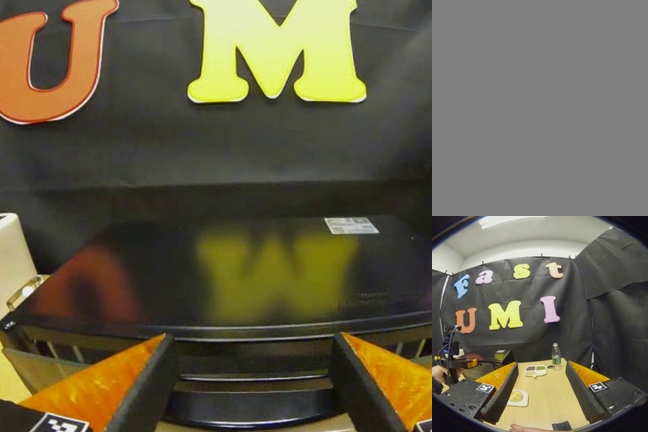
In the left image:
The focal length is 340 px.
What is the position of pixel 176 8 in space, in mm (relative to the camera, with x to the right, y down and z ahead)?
(-88, -433, 513)

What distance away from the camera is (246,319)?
16.9cm

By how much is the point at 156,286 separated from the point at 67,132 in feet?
1.623

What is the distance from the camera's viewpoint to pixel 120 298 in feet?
0.653

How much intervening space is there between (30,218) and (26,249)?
0.179 metres

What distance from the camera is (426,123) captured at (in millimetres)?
535

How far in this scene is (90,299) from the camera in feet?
0.650

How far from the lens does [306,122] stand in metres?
0.554

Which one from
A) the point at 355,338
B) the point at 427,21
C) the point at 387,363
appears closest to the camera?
the point at 387,363

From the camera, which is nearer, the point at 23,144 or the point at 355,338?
the point at 355,338

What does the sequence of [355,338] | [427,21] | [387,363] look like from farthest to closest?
[427,21] > [355,338] > [387,363]

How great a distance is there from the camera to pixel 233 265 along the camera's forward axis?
0.781 ft

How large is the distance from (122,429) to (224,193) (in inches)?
20.74

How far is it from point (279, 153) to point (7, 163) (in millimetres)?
550

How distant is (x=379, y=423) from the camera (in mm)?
75

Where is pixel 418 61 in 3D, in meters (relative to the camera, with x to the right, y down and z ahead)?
(0.386, -0.347, 0.505)

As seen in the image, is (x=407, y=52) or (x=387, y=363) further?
(x=407, y=52)

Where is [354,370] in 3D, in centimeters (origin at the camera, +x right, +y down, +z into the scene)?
(5.0, 6.7, 10.8)

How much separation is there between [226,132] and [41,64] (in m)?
0.413

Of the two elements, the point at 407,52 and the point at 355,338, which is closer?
the point at 355,338

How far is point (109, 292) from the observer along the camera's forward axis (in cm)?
20.7

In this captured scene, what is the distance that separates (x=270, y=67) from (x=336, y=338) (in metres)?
0.540

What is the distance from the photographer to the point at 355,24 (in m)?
0.498
